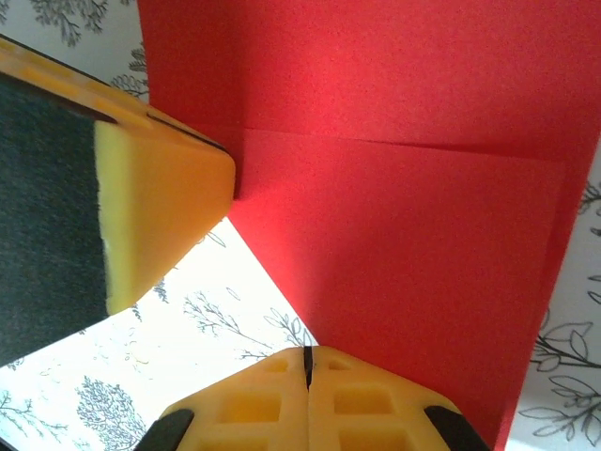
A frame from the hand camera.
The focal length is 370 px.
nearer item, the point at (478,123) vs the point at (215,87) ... the point at (478,123)
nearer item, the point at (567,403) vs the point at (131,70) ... the point at (567,403)
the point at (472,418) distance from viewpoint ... 8.4 cm
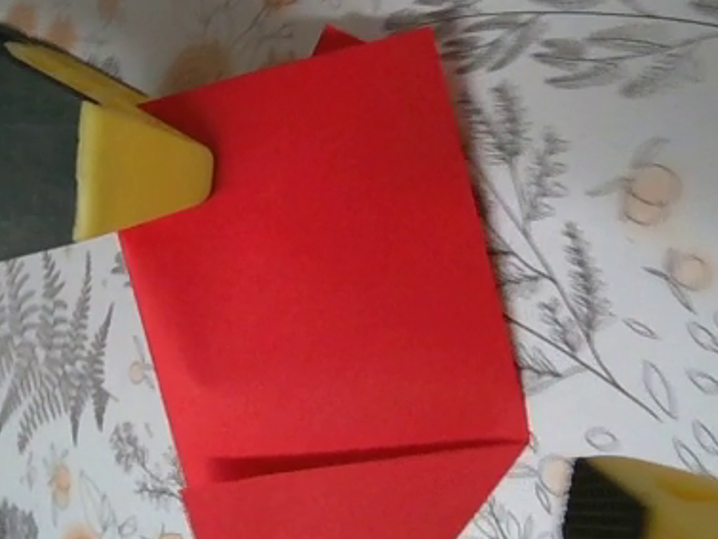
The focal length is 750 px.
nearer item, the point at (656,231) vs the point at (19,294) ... the point at (656,231)
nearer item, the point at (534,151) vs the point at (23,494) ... the point at (534,151)
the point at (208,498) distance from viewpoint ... 21.0 cm
